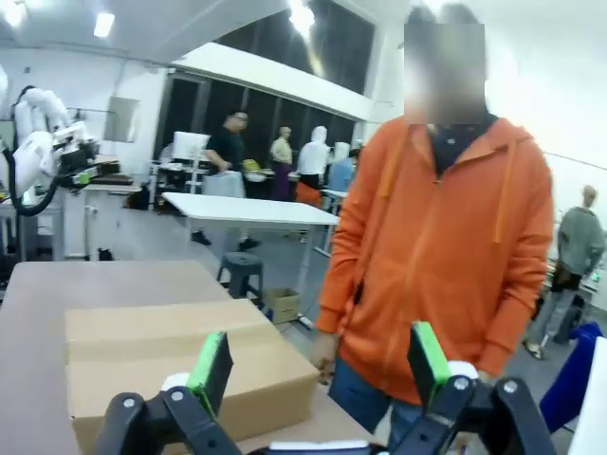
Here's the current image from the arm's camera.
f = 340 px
- Which is closer to where the photo was taken from, the spot at pixel 493,321 or the spot at pixel 432,395?
- the spot at pixel 432,395
- Which is closer to where the photo was taken from, the spot at pixel 562,100 or the spot at pixel 433,279?
- the spot at pixel 433,279
- Which is closer to where the photo was taken from, the spot at pixel 559,300 or the spot at pixel 398,377?
- the spot at pixel 398,377
